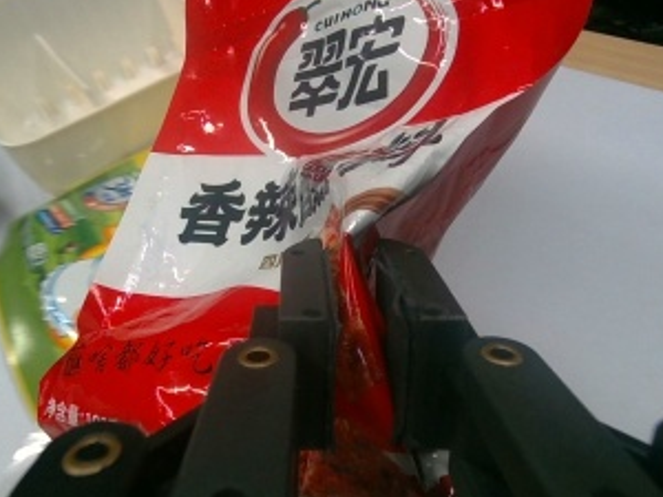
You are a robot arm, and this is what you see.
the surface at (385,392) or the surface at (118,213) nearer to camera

the surface at (385,392)

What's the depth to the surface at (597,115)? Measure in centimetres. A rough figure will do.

30 centimeters

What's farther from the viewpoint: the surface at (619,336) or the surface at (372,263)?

the surface at (619,336)

